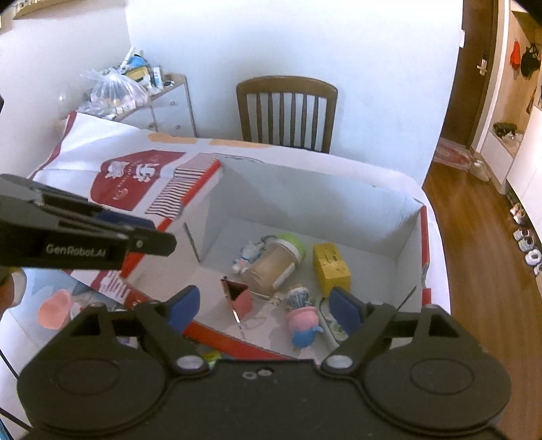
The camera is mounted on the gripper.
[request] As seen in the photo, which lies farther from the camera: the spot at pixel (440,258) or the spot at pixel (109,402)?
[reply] spot at pixel (440,258)
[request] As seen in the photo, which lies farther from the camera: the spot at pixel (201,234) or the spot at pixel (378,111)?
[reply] spot at pixel (378,111)
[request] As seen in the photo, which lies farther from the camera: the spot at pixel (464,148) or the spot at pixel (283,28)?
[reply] spot at pixel (464,148)
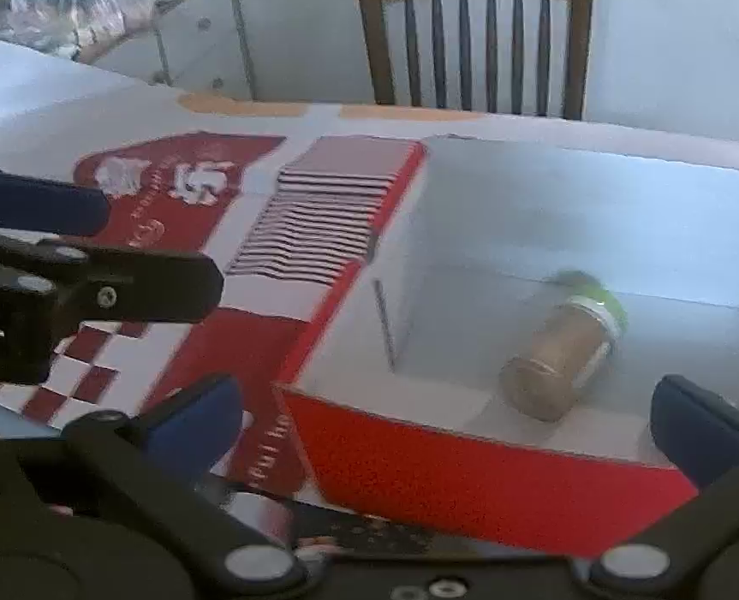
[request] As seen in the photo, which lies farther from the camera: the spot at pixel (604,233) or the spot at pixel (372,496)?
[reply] spot at pixel (604,233)
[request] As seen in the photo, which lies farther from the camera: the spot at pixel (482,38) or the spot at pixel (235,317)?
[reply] spot at pixel (482,38)
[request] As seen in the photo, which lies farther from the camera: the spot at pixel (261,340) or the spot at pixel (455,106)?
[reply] spot at pixel (455,106)
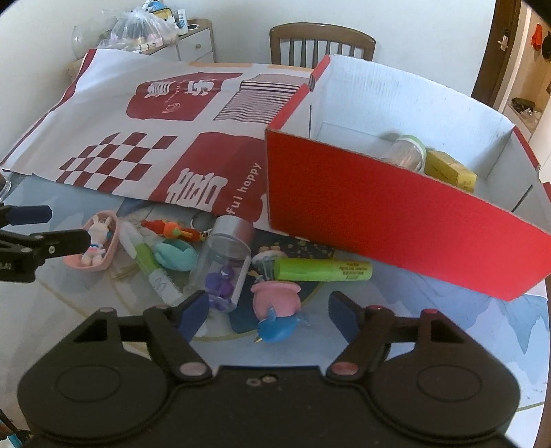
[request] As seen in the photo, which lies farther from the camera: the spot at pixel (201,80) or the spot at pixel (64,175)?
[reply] spot at pixel (201,80)
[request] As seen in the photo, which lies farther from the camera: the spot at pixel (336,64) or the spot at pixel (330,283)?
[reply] spot at pixel (336,64)
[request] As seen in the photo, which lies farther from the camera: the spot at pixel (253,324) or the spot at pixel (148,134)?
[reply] spot at pixel (148,134)
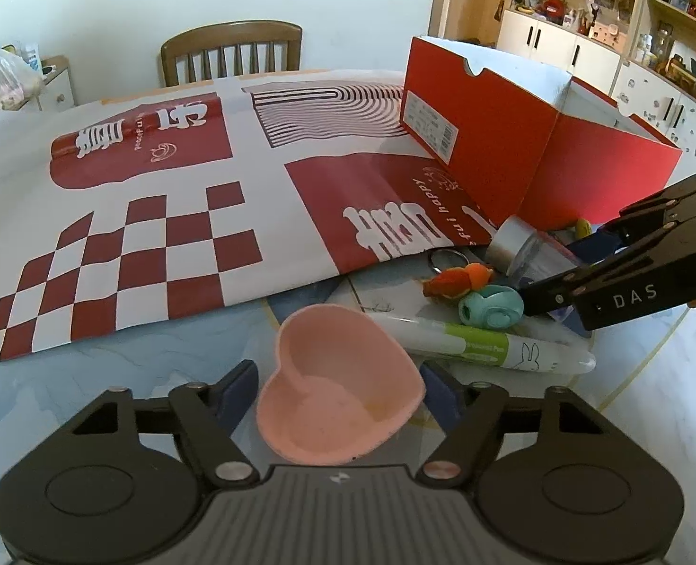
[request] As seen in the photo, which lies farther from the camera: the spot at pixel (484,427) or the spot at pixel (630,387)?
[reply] spot at pixel (630,387)
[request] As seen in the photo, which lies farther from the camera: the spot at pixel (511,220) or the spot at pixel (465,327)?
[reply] spot at pixel (511,220)
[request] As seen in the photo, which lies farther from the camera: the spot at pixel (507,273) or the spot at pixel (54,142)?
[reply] spot at pixel (54,142)
